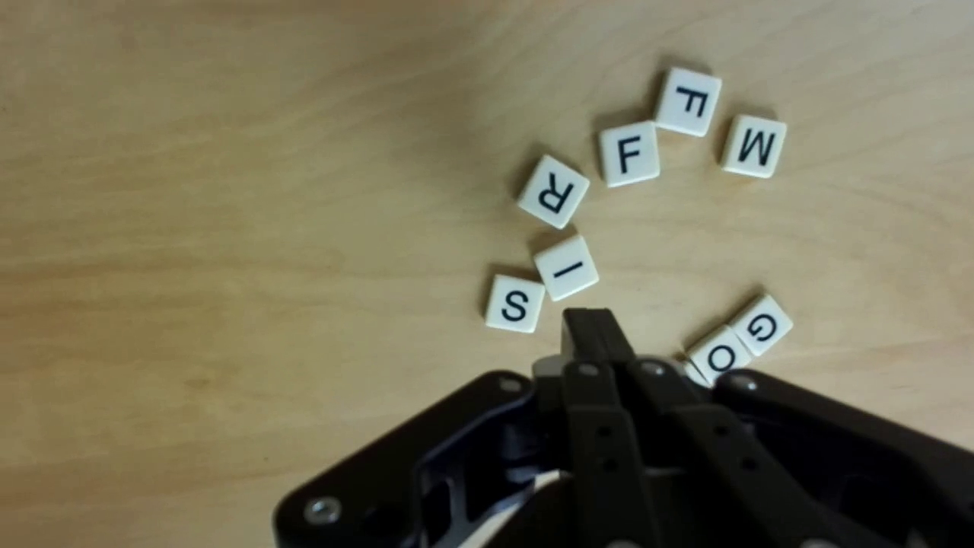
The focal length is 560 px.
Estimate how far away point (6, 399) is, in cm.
18.6
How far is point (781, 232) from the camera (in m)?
0.205
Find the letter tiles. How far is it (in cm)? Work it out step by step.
Pixel: (630, 153)
Edges: (624, 124), (635, 182)
Span in pixels = √((635 - 624)² + (182 - 124)²) = 59 px
Physical span ≈ 1.9 cm
Distance from the camera = focal length · physical span / span in pixels = 560 · 1.9 / 59 = 18.0 cm
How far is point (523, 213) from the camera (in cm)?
19.0
